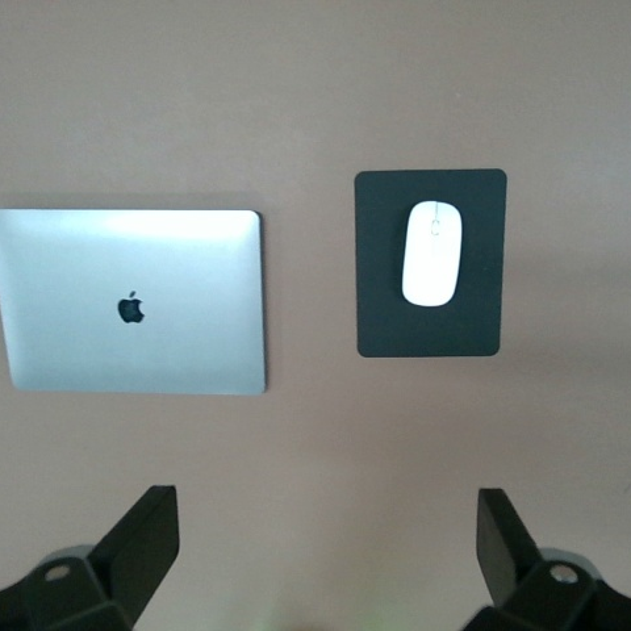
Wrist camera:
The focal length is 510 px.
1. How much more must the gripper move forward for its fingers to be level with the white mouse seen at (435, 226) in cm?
38.2
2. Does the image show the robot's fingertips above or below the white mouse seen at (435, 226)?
below
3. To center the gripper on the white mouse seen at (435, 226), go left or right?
right
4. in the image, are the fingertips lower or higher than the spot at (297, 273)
lower
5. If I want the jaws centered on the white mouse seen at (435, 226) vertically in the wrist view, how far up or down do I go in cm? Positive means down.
-12.8
